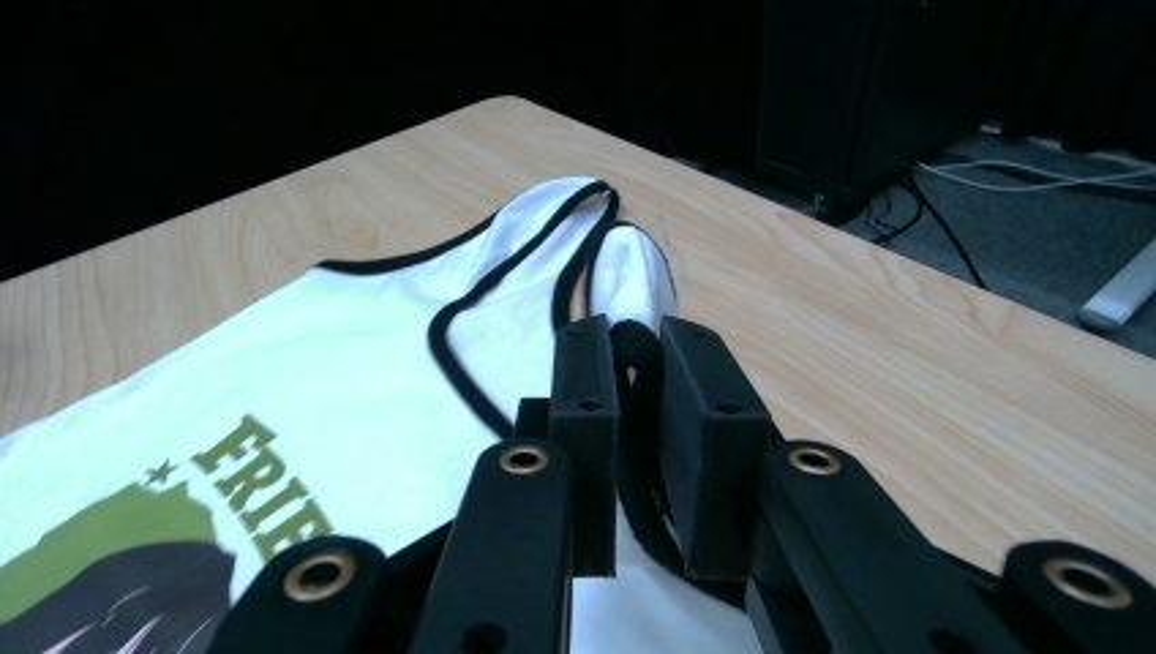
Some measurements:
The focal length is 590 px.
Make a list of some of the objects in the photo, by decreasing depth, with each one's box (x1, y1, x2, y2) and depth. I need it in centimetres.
- black cable: [862, 188, 892, 237]; 154.1 cm
- black cabinet: [758, 0, 1012, 221]; 129.5 cm
- white metal leg: [1077, 240, 1156, 330]; 118.6 cm

